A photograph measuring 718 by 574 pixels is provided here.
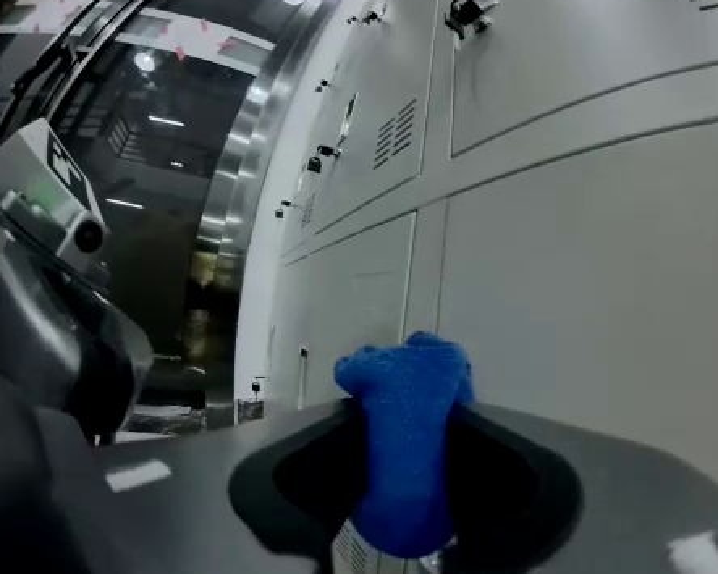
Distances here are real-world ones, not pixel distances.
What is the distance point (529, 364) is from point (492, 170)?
11.0cm

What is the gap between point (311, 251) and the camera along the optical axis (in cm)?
41.7

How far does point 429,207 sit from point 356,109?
327 mm

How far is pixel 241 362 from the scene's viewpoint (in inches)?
25.99

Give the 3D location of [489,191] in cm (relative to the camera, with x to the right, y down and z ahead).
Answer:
(7.4, -5.6, 12.3)

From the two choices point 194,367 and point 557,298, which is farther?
point 194,367

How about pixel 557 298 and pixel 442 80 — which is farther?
pixel 442 80

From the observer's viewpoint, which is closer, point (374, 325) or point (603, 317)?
point (603, 317)

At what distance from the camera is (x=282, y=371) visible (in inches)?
19.20

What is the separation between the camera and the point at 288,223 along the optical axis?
0.68 metres

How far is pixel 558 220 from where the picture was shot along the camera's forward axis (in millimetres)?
86

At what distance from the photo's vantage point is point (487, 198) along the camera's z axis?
12.3cm

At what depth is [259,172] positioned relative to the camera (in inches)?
27.68

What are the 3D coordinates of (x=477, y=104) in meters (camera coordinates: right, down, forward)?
(0.080, -0.132, 0.136)

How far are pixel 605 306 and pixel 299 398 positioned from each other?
394mm

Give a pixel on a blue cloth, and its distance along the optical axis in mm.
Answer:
[403, 481], 75 mm

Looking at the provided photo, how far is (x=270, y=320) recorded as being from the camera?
2.202 ft

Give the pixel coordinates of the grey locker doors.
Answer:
[662,246]

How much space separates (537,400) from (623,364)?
0.130 feet
